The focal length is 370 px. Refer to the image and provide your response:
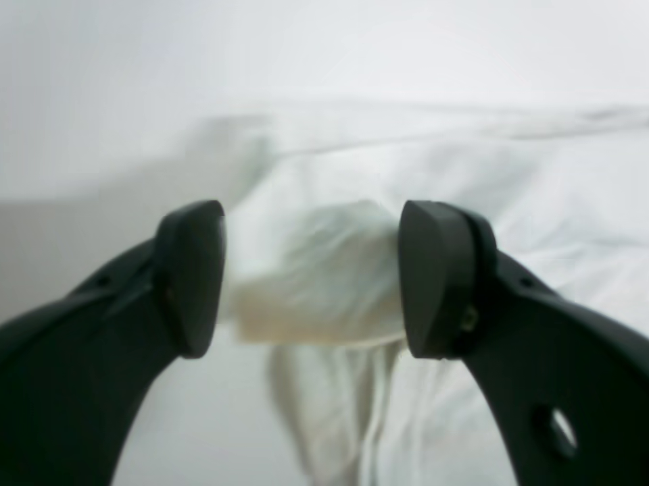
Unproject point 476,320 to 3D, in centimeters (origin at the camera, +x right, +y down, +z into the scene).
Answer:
(3.4, 1.7, 8.2)

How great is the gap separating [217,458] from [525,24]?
0.689 feet

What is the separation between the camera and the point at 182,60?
0.420 feet

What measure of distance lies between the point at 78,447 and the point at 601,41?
0.222m

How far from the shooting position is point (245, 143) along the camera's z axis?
0.437 feet

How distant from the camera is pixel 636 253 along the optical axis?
165mm

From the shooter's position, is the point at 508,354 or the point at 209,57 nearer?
the point at 508,354

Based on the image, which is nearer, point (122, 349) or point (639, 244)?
point (122, 349)

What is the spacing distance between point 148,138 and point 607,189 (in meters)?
0.189

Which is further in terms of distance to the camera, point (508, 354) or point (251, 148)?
point (251, 148)

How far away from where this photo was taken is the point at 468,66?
0.146m

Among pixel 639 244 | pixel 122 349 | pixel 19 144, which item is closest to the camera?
pixel 122 349

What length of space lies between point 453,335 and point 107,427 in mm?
73

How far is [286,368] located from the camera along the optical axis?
13.9cm

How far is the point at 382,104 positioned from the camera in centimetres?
14.1

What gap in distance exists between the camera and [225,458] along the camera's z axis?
5.35 inches

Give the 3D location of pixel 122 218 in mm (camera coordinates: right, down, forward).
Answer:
(-70, -9, 126)

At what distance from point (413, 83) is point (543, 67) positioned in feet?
0.191

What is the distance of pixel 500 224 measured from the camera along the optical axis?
6.10 inches

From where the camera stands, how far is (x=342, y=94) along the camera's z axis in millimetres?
138

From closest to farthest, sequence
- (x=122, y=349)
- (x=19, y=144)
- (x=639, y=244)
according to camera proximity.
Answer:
1. (x=122, y=349)
2. (x=19, y=144)
3. (x=639, y=244)

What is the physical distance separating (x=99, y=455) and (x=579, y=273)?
183 millimetres

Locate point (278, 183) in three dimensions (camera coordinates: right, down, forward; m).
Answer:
(-0.017, -0.022, 0.136)
